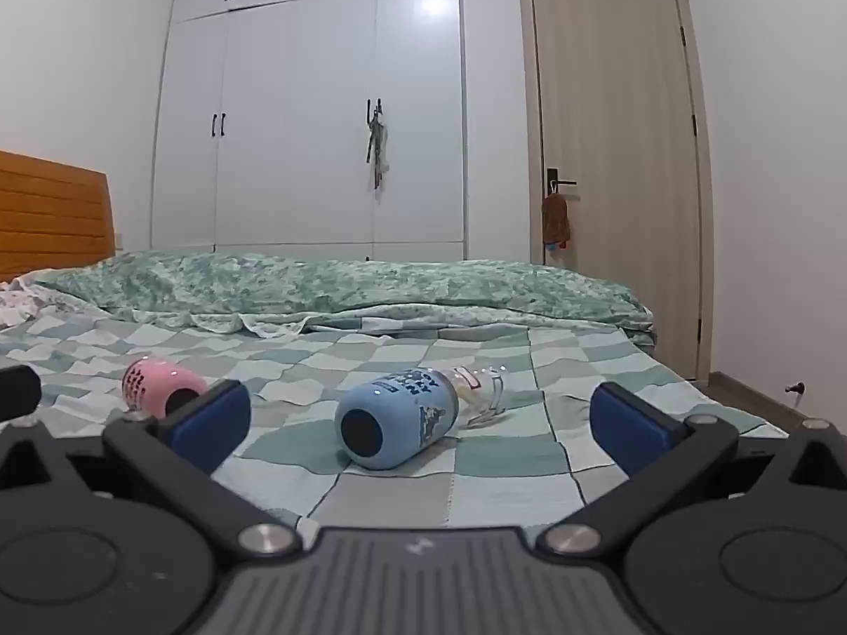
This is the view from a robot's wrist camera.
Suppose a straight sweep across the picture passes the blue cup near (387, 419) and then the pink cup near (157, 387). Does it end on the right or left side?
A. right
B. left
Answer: B
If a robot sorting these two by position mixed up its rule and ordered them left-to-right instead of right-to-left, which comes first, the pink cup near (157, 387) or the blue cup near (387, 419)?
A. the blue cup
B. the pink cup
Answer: B
